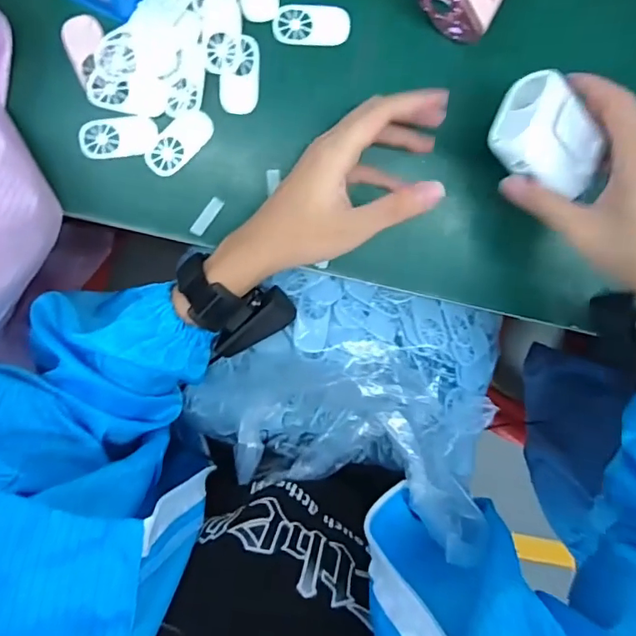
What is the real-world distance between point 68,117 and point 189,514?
0.298 meters

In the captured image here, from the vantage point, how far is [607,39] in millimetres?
503

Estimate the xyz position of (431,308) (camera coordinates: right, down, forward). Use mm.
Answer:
(101, -10, 465)

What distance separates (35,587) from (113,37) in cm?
34.9

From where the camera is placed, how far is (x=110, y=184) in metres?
0.385

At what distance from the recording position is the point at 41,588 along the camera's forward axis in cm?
23.0

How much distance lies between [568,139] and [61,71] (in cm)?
37.5

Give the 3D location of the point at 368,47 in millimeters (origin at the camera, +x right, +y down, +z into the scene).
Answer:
(40, -215, 387)

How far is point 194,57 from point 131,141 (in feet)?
0.264

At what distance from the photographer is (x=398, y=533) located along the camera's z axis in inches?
13.28

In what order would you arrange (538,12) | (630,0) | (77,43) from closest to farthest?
1. (77,43)
2. (630,0)
3. (538,12)

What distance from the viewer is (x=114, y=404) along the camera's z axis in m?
0.381

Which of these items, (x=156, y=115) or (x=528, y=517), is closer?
(x=156, y=115)

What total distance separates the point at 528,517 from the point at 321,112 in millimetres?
675

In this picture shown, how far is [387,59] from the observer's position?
390 mm

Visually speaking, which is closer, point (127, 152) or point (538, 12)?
point (127, 152)

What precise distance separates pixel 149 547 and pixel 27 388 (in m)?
0.188

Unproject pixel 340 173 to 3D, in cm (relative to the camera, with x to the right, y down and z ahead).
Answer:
(1.5, -9.9, 34.0)

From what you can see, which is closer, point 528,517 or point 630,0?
point 630,0

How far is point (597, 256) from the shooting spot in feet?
1.164

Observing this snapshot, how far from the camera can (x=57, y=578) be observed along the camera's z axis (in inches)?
9.20

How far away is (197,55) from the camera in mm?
366

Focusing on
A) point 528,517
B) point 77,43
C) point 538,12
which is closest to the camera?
point 77,43
